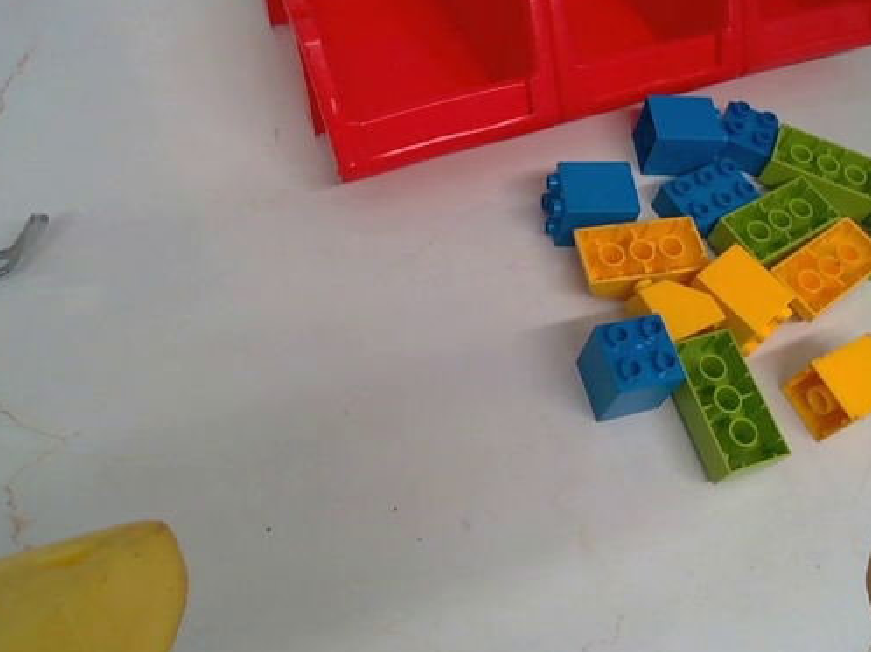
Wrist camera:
1. Which side of the small blue plastic brick at pixel 630,369, left or right from the camera's view, is farther from the yellow lego at pixel 849,383 for a hand to reach in?
Left
2. A hand reaching in from which edge of the photo is more likely to knock the lime-green plastic brick at pixel 735,436, left or right?
Right
3. After rotating the image 180 degrees, does the small blue plastic brick at pixel 630,369 appear to the left of the yellow lego at pixel 849,383?
No
